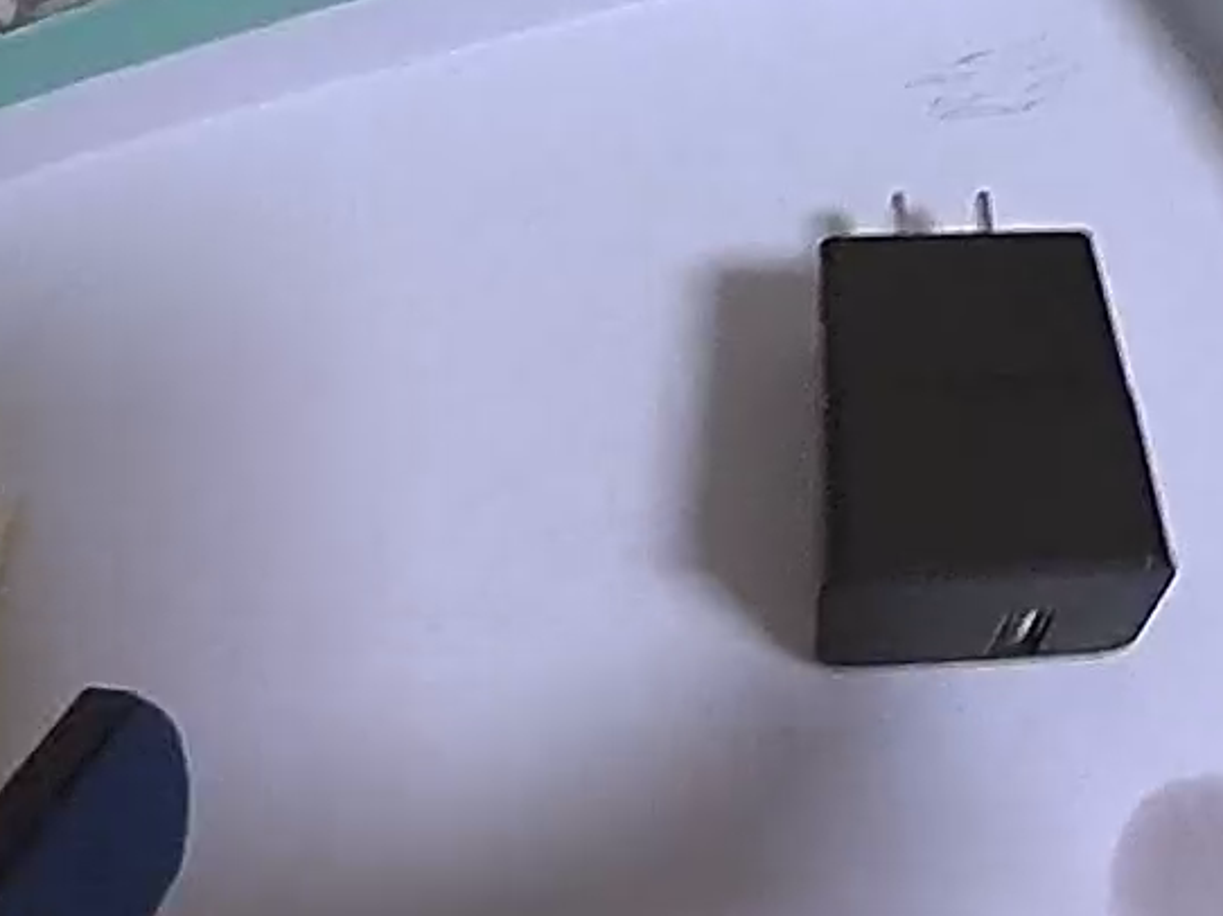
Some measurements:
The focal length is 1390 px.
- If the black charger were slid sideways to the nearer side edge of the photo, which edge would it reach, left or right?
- right
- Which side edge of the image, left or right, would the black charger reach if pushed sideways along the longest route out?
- left
